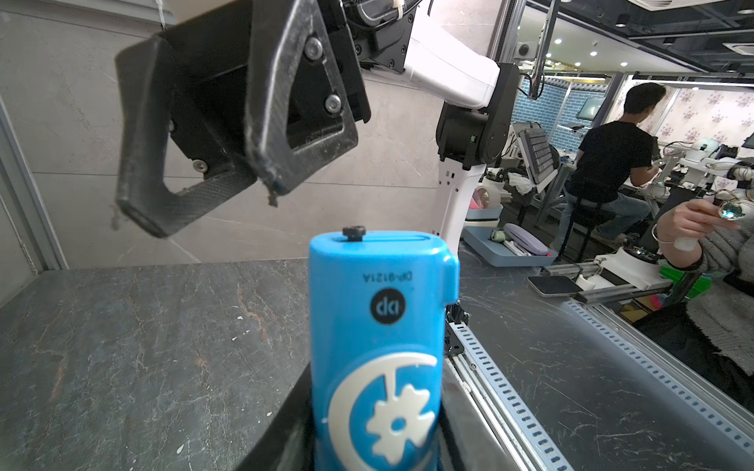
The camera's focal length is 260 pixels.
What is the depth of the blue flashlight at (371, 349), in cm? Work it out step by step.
True span ≈ 3.2 cm
Endpoints: (311, 349), (443, 349)
Span in the image = 443 - 311 = 132 px
Depth = focal length × true span / span in the image = 260 × 3.2 / 132 = 6.3 cm
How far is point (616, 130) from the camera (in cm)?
202.4
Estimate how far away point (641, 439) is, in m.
0.435
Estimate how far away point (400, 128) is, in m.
0.733
